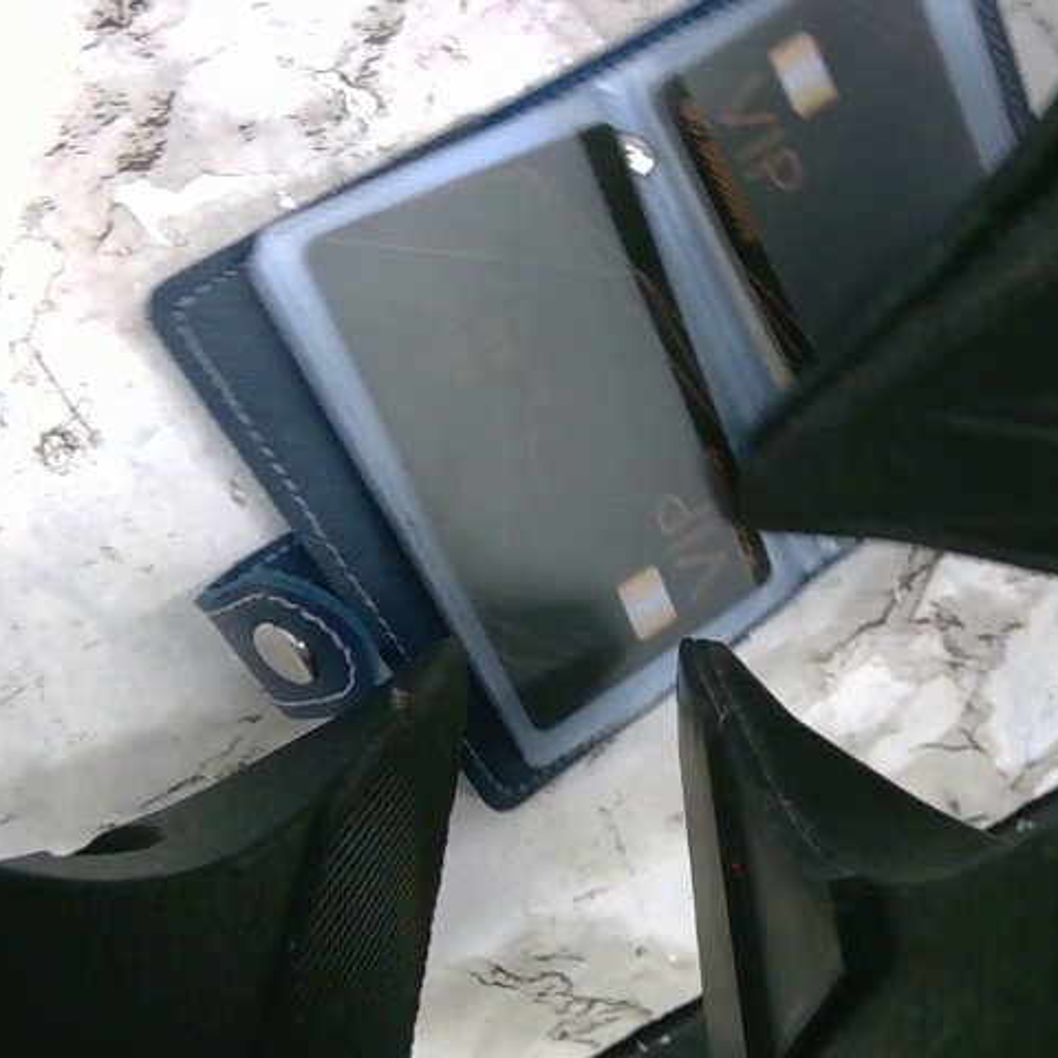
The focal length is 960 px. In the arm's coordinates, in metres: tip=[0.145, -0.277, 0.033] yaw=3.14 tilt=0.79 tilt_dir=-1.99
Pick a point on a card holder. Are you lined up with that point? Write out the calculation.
Card holder: at (325, 607)
Going straight down, the gripper lands at: (543, 639)
Error right in the picture ≈ -0.035 m
Error up in the picture ≈ 0.009 m
Picture right, in the arm's axes = (cos(yaw), sin(yaw)) = (cos(3.14), sin(3.14)) = (-1.000, 0.002)
Picture up, in the arm's axes = (-sin(yaw), cos(yaw)) = (-0.002, -1.000)
Move = error right × picture right + error up × picture up = -0.035 × (-1.000, 0.002) + 0.009 × (-0.002, -1.000) = (0.035, -0.009) m
New position = tip + move = (0.145, -0.277) + (0.035, -0.009) = (0.180, -0.286) m
Length of the move = √(0.035² + (-0.009)²) = 0.036 m
Lined up (within 0.02 m)? 0.036 ≥ 0.02, so no
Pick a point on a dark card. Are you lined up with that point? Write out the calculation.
Dark card: at (494, 285)
Going straight down, the gripper lands at: (543, 639)
Error right in the picture ≈ -0.007 m
Error up in the picture ≈ 0.057 m
Picture right, in the arm's axes = (cos(yaw), sin(yaw)) = (cos(3.14), sin(3.14)) = (-1.000, 0.002)
Picture up, in the arm's axes = (-sin(yaw), cos(yaw)) = (-0.002, -1.000)
Move = error right × picture right + error up × picture up = -0.007 × (-1.000, 0.002) + 0.057 × (-0.002, -1.000) = (0.007, -0.057) m
New position = tip + move = (0.145, -0.277) + (0.007, -0.057) = (0.152, -0.334) m
Length of the move = √(0.007² + (-0.057)²) = 0.057 m
Lined up (within 0.02 m)? 0.057 ≥ 0.02, so no
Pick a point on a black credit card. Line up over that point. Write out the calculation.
Black credit card: at (818, 115)
Going straight down, the gripper lands at: (543, 639)
Error right in the picture ≈ 0.051 m
Error up in the picture ≈ 0.087 m
Picture right, in the arm's axes = (cos(yaw), sin(yaw)) = (cos(3.14), sin(3.14)) = (-1.000, 0.002)
Picture up, in the arm's axes = (-sin(yaw), cos(yaw)) = (-0.002, -1.000)
Move = error right × picture right + error up × picture up = 0.051 × (-1.000, 0.002) + 0.087 × (-0.002, -1.000) = (-0.051, -0.087) m
New position = tip + move = (0.145, -0.277) + (-0.051, -0.087) = (0.094, -0.364) m
Length of the move = √((-0.051)² + (-0.087)²) = 0.101 m
Lined up to begin with (within 0.02 m)? 0.101 ≥ 0.02, so no
